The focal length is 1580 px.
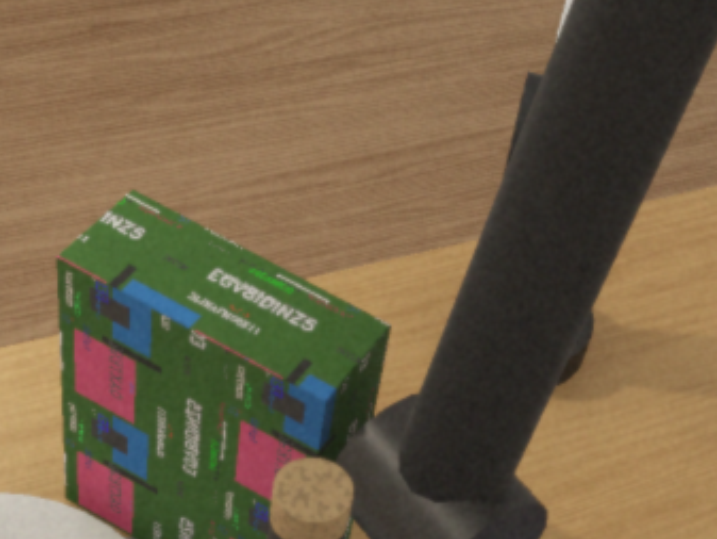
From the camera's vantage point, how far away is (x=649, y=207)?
118.0 centimetres

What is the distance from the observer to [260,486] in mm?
817

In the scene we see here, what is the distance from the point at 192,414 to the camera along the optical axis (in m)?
0.811

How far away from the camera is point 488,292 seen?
661mm

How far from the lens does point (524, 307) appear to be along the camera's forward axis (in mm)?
654

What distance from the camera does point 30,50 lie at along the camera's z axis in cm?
244.3

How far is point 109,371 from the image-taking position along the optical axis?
0.827 metres
